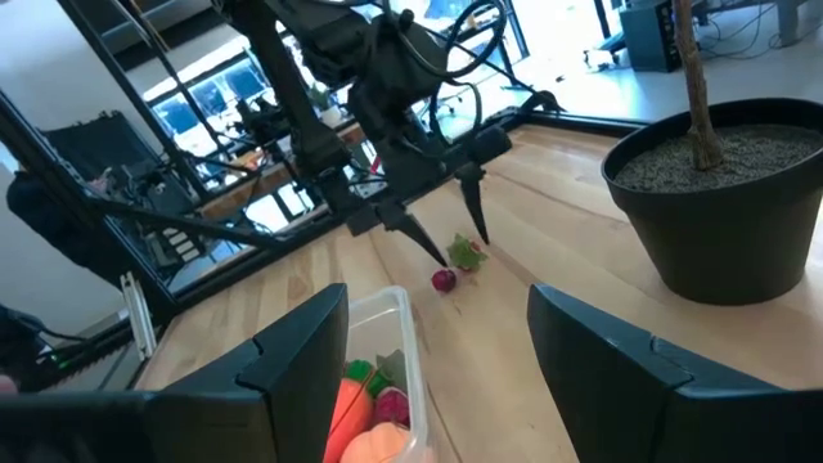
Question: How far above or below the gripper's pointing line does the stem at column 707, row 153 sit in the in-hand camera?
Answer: Target offset 0.011 metres up.

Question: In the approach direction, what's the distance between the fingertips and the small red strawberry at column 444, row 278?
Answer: Approximately 0.280 metres.

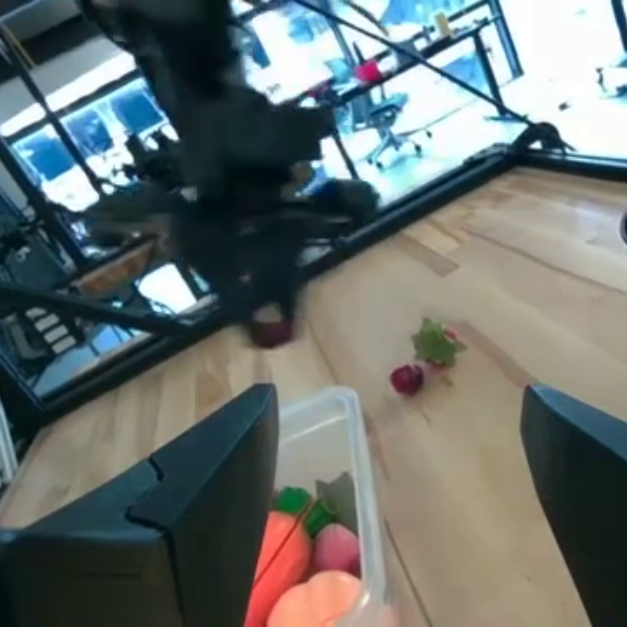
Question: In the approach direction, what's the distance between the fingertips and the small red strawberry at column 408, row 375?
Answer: Approximately 0.280 metres.

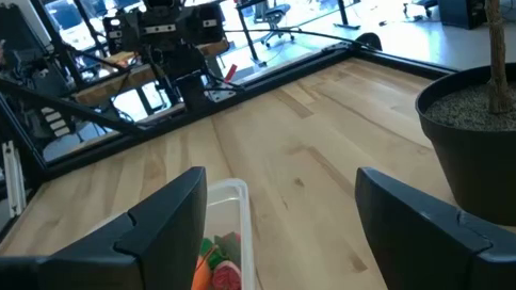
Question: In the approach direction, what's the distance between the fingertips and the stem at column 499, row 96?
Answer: Approximately 0.158 metres.

